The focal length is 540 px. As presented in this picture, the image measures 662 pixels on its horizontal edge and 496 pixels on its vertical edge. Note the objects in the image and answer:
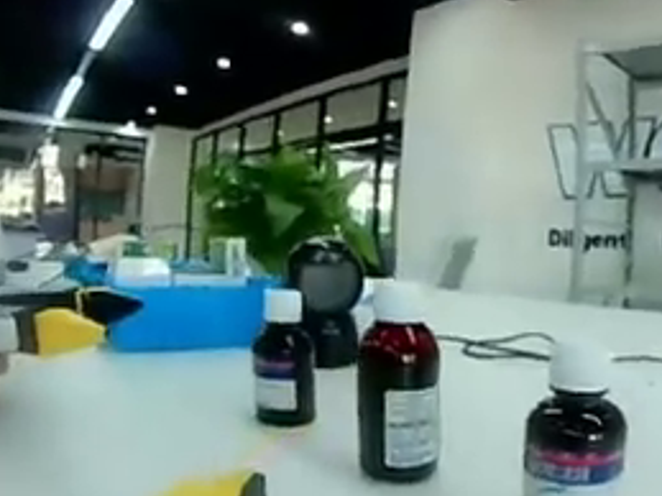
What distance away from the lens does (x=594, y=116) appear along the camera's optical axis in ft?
8.011

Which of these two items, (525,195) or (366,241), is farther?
(525,195)

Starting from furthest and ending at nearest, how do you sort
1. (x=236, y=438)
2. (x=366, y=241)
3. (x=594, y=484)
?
(x=366, y=241), (x=236, y=438), (x=594, y=484)

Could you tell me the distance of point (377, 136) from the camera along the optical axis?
4.982 m

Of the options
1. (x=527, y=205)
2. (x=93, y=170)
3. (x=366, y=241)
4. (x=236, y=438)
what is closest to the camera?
(x=236, y=438)

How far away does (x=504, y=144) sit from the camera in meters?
3.231

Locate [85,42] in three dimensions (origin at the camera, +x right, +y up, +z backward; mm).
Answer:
(-2762, 2058, -5074)

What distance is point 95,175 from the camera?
6.513 m

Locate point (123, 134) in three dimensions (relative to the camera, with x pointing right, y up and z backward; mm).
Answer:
(-2852, 1433, -6789)

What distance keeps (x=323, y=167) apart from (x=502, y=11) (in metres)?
2.777

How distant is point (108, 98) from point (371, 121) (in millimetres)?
3885

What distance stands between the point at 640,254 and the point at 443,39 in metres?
2.024

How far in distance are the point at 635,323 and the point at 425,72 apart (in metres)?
3.157

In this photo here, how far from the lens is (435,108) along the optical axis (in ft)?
11.636

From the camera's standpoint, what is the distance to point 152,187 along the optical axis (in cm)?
692.5

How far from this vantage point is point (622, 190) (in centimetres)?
254.6

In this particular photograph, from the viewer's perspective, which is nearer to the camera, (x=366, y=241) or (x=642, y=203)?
(x=366, y=241)

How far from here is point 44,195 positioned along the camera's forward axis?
5949mm

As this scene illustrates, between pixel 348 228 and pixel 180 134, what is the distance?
6740mm

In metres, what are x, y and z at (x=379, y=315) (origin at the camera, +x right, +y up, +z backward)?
(0.026, -0.037, -0.298)

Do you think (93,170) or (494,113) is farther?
(93,170)

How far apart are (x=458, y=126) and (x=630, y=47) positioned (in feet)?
4.692

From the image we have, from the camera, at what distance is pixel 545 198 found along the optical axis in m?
2.995
